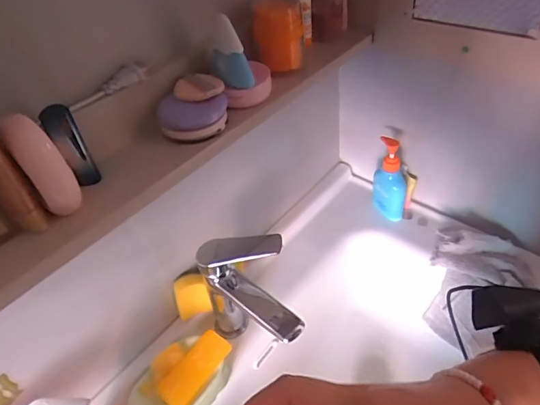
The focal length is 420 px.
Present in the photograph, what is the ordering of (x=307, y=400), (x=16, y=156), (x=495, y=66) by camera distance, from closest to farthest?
(x=307, y=400), (x=16, y=156), (x=495, y=66)

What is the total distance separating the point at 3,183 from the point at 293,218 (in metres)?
0.541

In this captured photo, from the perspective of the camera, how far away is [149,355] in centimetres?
66.1

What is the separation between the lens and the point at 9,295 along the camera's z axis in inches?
15.39

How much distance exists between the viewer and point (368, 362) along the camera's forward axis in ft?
2.602

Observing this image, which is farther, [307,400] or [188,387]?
[188,387]

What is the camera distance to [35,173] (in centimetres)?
35.5

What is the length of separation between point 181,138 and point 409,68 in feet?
1.249

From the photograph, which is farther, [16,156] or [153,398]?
[153,398]

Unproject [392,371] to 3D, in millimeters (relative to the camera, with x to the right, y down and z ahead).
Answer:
(228, 309, 776)

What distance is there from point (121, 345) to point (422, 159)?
22.96 inches

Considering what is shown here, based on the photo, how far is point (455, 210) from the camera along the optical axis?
2.538 feet

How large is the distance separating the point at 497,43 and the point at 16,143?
529 millimetres

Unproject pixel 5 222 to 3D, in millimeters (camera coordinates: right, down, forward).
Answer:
(-211, 15, 372)

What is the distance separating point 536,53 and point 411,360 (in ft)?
1.842

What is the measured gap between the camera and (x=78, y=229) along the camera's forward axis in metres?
0.406

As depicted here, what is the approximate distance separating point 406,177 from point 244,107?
44.0cm

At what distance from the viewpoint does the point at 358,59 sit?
0.618 m

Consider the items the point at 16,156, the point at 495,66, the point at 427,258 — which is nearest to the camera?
the point at 16,156

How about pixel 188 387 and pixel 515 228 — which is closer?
pixel 188 387

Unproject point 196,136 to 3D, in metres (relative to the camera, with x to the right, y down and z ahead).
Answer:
(-0.075, -0.070, 0.456)

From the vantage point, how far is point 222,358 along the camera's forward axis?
0.616 meters

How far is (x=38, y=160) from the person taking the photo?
0.352 m
